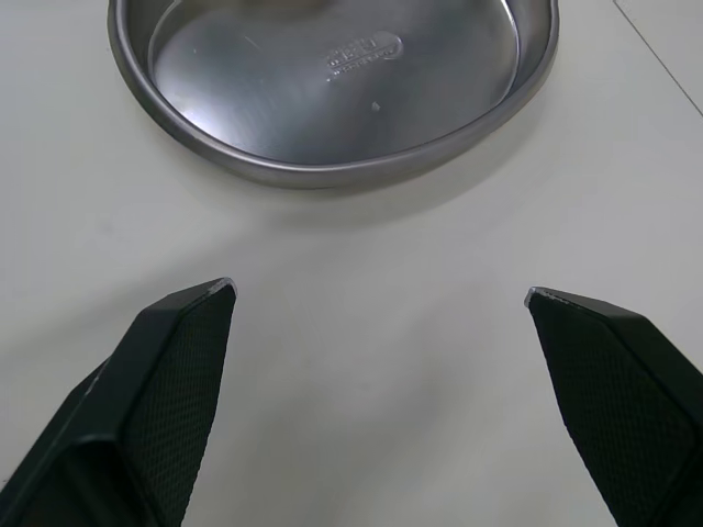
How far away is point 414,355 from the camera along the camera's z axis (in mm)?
141

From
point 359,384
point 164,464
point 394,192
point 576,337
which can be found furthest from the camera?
point 394,192

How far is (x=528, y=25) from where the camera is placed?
0.188 meters

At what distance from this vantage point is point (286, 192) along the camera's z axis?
0.519ft

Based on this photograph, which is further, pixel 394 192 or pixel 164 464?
pixel 394 192

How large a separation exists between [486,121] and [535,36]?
59mm

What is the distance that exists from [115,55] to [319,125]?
2.85 inches

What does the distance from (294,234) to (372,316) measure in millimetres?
40

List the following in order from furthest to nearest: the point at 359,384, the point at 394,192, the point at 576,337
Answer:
the point at 394,192, the point at 359,384, the point at 576,337

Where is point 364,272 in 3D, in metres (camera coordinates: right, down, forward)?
(0.004, 0.003, 0.152)

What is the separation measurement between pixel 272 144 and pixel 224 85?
32 mm

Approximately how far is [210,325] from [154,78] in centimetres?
12.0

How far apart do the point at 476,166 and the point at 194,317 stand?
0.447ft

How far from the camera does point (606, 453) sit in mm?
72

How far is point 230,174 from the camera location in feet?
0.511

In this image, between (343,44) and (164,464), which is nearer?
(164,464)

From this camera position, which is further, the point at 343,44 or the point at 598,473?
the point at 343,44

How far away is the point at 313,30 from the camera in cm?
18.4

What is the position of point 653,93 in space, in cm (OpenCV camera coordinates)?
(14.3, -8.2, 20.2)

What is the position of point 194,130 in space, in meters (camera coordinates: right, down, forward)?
(-0.051, -0.044, 0.137)

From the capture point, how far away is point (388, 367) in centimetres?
13.8

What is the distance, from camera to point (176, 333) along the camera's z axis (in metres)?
0.068

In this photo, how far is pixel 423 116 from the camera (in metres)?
0.179
